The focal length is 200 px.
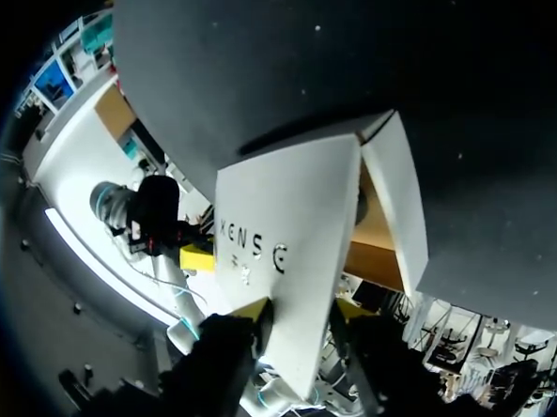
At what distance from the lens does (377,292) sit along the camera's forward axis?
49.58 inches

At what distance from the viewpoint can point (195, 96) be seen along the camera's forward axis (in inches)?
7.72

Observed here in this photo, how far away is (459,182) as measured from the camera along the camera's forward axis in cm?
7.5

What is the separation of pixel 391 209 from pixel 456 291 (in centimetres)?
16.9

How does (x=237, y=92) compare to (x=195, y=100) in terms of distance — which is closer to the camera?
(x=237, y=92)

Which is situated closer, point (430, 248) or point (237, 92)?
point (430, 248)

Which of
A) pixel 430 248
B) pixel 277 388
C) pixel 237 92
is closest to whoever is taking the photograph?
pixel 430 248

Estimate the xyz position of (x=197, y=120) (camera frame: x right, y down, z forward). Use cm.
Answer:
(-11.7, -12.7, 24.6)

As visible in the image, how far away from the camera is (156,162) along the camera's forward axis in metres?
1.137

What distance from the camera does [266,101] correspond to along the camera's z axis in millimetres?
139

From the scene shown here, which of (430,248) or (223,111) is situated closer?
(430,248)

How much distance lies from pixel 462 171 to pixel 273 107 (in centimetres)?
13.6

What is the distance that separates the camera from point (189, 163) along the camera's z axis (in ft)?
1.591

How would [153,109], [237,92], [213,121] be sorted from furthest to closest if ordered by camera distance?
[153,109] > [213,121] > [237,92]

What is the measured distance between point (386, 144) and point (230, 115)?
16.4 cm

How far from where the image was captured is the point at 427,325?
198.0cm

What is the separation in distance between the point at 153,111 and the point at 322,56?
17.67 inches

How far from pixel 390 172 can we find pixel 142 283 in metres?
3.390

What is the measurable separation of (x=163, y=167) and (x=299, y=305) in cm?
143.6

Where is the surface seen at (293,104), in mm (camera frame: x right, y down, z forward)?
(9, -74, 125)

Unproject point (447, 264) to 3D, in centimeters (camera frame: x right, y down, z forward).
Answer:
(15.0, 4.7, 12.2)

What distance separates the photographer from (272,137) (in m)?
0.172

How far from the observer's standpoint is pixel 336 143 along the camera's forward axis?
0.250 ft
